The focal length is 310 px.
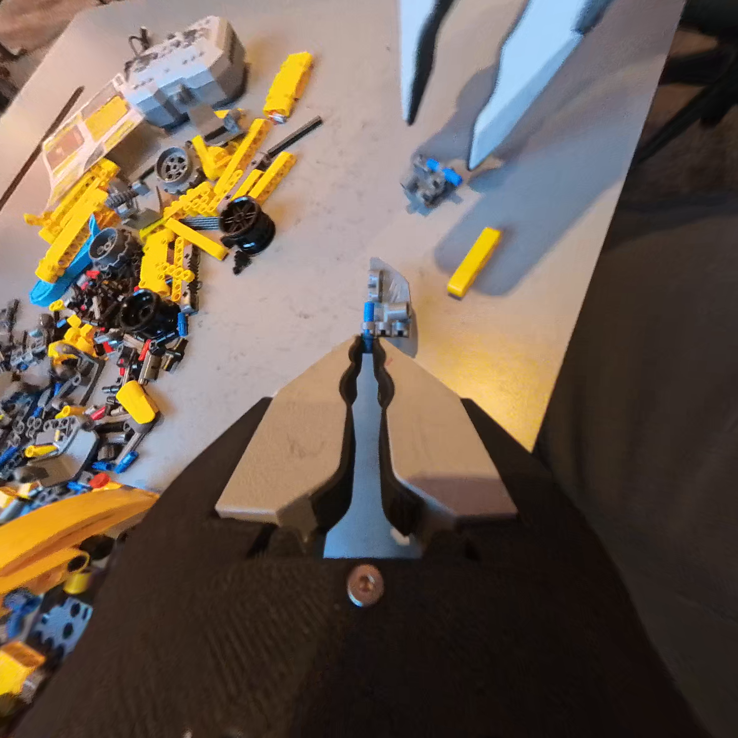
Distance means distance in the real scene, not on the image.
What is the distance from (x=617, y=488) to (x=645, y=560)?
0.038 metres

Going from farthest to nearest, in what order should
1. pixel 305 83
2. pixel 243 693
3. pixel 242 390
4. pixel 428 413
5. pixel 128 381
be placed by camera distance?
pixel 305 83 → pixel 128 381 → pixel 242 390 → pixel 428 413 → pixel 243 693

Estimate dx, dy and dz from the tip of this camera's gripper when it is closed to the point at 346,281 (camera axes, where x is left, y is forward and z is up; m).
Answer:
(0.013, 0.032, 0.037)

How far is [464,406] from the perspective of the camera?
3.62 inches

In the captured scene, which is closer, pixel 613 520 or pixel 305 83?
pixel 613 520

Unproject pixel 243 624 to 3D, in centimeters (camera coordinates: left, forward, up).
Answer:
(1.8, 4.5, -3.7)

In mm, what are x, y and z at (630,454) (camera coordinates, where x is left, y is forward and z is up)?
(-162, 192, -53)

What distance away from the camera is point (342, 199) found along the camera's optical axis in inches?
7.98

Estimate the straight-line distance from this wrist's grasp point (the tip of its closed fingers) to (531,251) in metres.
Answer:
0.093

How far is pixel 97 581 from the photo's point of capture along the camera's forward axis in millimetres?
139

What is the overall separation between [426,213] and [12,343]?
1.140 feet

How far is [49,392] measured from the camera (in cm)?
22.4

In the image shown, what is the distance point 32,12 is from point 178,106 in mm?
4755

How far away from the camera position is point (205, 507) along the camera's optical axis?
0.065m

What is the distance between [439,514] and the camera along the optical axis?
2.54 inches

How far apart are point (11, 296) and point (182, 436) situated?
27.2 cm

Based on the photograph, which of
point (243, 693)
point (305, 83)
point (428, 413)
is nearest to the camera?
point (243, 693)

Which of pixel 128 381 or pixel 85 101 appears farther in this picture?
pixel 85 101

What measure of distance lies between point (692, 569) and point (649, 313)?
151 millimetres

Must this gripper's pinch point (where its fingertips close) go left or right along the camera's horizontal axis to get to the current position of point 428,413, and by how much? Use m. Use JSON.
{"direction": "right", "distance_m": 0.018}

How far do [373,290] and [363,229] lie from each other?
0.070m

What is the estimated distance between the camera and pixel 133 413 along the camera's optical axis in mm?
193

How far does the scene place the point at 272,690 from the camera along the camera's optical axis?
40mm

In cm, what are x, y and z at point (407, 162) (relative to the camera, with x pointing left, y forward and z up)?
(-2.4, 19.5, 13.0)

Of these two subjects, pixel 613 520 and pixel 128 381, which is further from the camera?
pixel 128 381

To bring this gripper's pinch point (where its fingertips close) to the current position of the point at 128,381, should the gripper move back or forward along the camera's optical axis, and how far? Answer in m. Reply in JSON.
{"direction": "forward", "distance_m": 0.057}

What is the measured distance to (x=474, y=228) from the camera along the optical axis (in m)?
0.168
